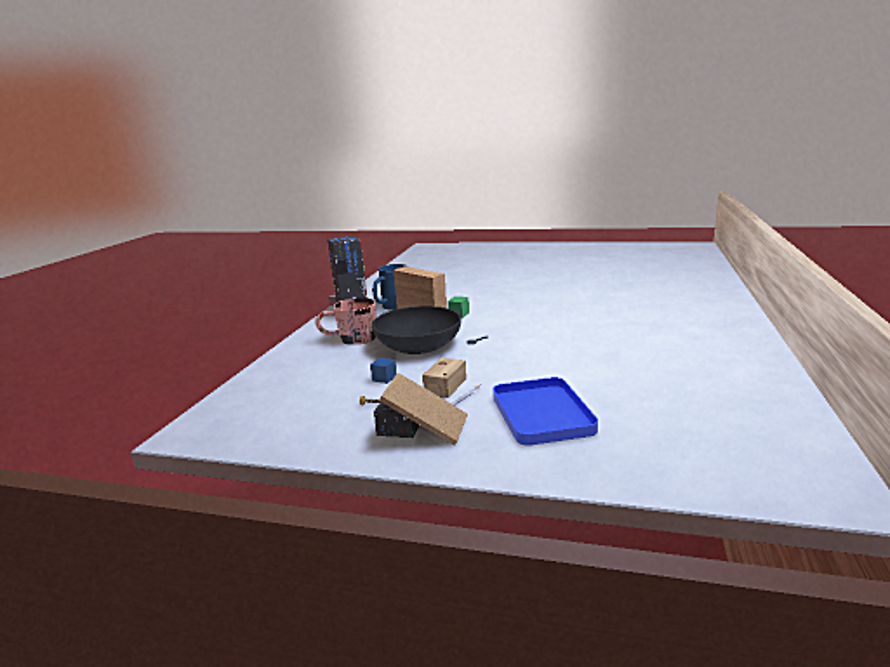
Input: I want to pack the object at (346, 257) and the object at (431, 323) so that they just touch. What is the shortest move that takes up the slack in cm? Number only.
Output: 13.9
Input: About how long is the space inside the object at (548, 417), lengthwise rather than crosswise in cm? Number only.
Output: 15.2
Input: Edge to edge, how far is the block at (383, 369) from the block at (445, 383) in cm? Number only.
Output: 7.5
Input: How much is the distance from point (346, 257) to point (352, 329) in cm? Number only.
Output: 19.6
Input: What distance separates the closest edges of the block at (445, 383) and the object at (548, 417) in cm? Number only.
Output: 6.5
